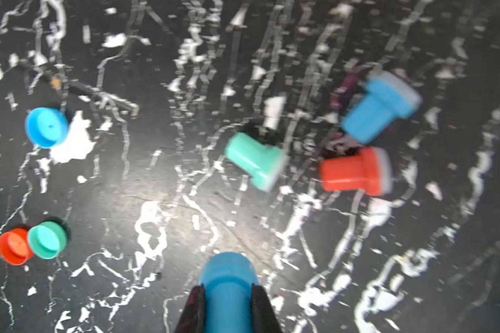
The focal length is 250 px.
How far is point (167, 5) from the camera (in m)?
0.157
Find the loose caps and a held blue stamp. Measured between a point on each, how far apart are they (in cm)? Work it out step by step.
Loose caps: pixel (46, 128), depth ≈ 18.0 cm
Held blue stamp: pixel (225, 312), depth ≈ 7.8 cm
Offset in the image plane ≈ 14.7 cm
Depth offset = 18.0 − 7.8 = 10.2 cm
Total distance = √(offset in the image plane² + depth offset²) = √(14.7² + 10.2²) = 17.9 cm
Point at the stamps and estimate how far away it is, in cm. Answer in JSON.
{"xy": [355, 169], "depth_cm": 14.2}
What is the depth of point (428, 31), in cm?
14.3
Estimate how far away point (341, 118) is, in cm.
15.7
